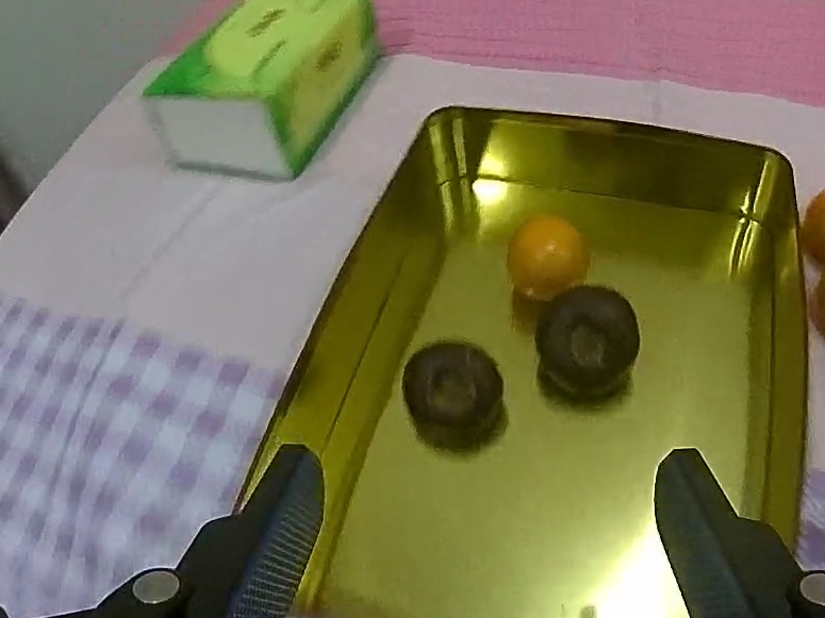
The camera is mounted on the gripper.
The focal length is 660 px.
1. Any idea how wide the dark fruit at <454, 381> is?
1.5 inches
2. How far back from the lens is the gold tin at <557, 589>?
8.5 inches
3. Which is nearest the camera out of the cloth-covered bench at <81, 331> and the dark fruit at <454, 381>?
the dark fruit
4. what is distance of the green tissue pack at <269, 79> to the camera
12.8 inches
